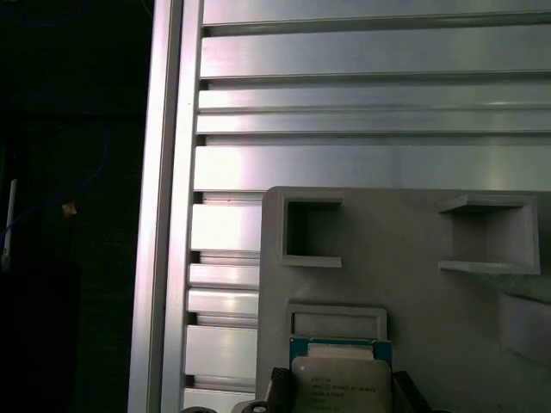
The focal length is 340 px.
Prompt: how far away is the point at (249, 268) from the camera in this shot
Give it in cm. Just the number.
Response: 21.9

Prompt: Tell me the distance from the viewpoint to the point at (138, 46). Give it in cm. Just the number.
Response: 108.3

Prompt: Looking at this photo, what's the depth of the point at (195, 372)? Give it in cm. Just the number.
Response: 21.7

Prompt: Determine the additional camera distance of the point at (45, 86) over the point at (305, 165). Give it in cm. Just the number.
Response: 88.9

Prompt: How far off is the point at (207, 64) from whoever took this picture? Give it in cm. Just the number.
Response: 23.5

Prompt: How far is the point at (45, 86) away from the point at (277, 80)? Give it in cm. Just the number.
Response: 120.8

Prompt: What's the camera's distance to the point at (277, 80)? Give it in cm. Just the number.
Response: 22.9

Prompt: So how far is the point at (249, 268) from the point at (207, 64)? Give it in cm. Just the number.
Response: 14.3

